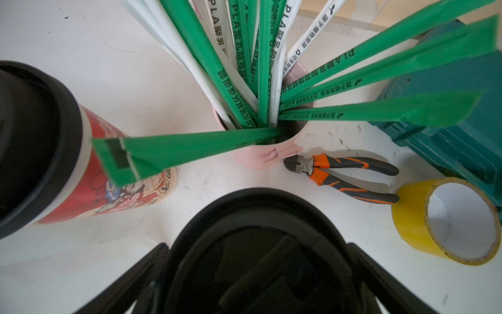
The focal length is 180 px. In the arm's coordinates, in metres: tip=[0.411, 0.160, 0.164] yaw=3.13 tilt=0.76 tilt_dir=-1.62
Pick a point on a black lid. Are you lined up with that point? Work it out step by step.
Black lid: at (56, 138)
Spot straight below the gripper: (251, 229)
Offset right in the image ≈ -0.099 m
Offset up in the image ≈ 0.052 m
Image right, in the arm's axes = (cos(yaw), sin(yaw)) = (cos(3.13), sin(3.13)) = (-1.000, 0.012)
Image up, in the arm's axes = (-sin(yaw), cos(yaw)) = (-0.012, -1.000)
Move = offset right × image right + offset up × image up = -0.099 × (-1.000, 0.012) + 0.052 × (-0.012, -1.000) = (0.098, -0.053) m
Target = tip + move = (0.411, 0.160) + (0.098, -0.053) = (0.509, 0.107) m
Distance to move = √(0.098² + (-0.053)²) = 0.111 m
Lined up (within 0.02 m)? 0.111 ≥ 0.02, so no
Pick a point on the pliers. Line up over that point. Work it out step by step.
Pliers: at (297, 164)
Spot straight below the gripper: (251, 229)
Offset right in the image ≈ 0.063 m
Offset up in the image ≈ 0.083 m
Image right, in the arm's axes = (cos(yaw), sin(yaw)) = (cos(3.13), sin(3.13)) = (-1.000, 0.012)
Image up, in the arm's axes = (-sin(yaw), cos(yaw)) = (-0.012, -1.000)
Move = offset right × image right + offset up × image up = 0.063 × (-1.000, 0.012) + 0.083 × (-0.012, -1.000) = (-0.064, -0.082) m
Target = tip + move = (0.411, 0.160) + (-0.064, -0.082) = (0.347, 0.078) m
Distance to move = √((-0.064)² + (-0.082)²) = 0.104 m
Already lined up (within 0.02 m)? 0.104 ≥ 0.02, so no
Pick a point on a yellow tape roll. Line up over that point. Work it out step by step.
Yellow tape roll: at (445, 217)
Spot straight below the gripper: (251, 229)
Offset right in the image ≈ 0.274 m
Offset up in the image ≈ 0.016 m
Image right, in the arm's axes = (cos(yaw), sin(yaw)) = (cos(3.13), sin(3.13)) = (-1.000, 0.012)
Image up, in the arm's axes = (-sin(yaw), cos(yaw)) = (-0.012, -1.000)
Move = offset right × image right + offset up × image up = 0.274 × (-1.000, 0.012) + 0.016 × (-0.012, -1.000) = (-0.274, -0.013) m
Target = tip + move = (0.411, 0.160) + (-0.274, -0.013) = (0.137, 0.147) m
Distance to move = √((-0.274)² + (-0.013)²) = 0.274 m
Already lined up (within 0.02 m)? 0.274 ≥ 0.02, so no
